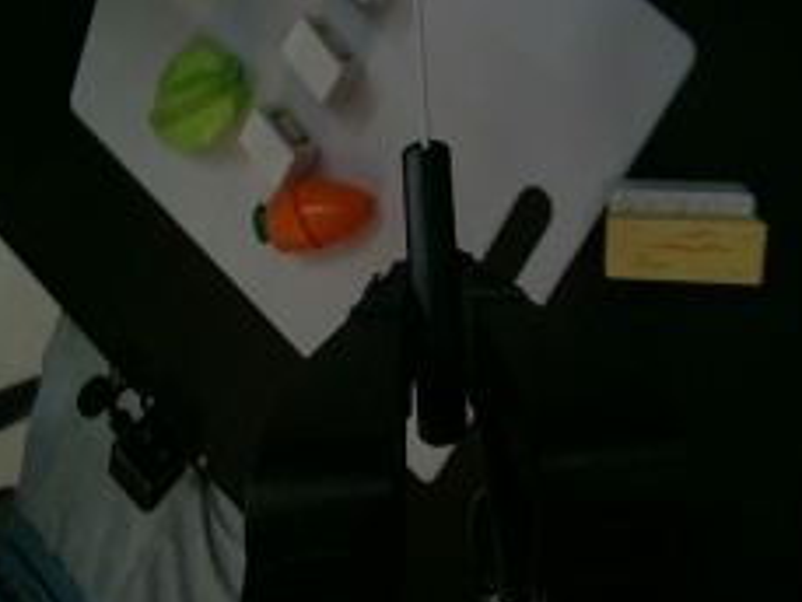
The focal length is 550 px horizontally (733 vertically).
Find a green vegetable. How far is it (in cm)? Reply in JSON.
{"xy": [201, 92], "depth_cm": 35.0}
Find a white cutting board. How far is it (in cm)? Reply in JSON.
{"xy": [551, 71], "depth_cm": 31.6}
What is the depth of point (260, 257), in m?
0.399
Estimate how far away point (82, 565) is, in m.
0.653
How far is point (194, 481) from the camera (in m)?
0.628
